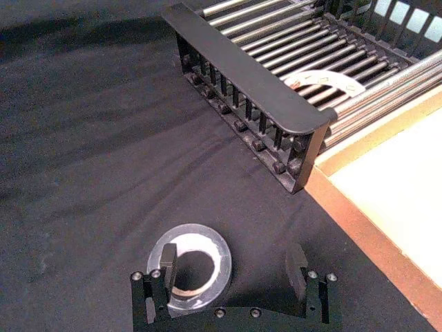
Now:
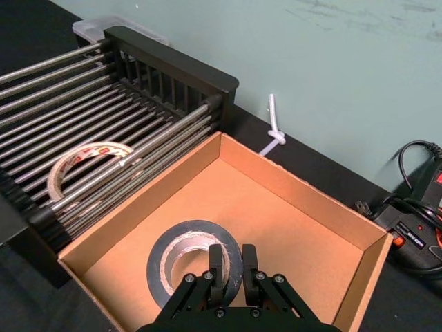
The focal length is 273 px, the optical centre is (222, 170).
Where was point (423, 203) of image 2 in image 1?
out of view
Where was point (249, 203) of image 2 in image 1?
out of view
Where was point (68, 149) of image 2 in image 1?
[279, 76]
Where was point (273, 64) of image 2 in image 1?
out of view
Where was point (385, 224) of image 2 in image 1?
out of view
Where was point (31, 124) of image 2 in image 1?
[244, 50]
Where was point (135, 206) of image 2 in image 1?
[375, 134]
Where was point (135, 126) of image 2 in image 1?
[346, 61]
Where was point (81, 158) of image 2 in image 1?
[300, 83]
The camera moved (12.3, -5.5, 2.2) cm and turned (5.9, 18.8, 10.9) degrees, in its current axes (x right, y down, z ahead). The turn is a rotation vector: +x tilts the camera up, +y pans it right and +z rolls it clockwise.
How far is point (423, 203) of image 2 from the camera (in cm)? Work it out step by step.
In image 1: out of view, so can't triangulate
Depth ≈ 24.2 cm
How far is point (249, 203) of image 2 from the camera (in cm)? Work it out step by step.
In image 1: out of view, so can't triangulate
Depth ≈ 29.4 cm
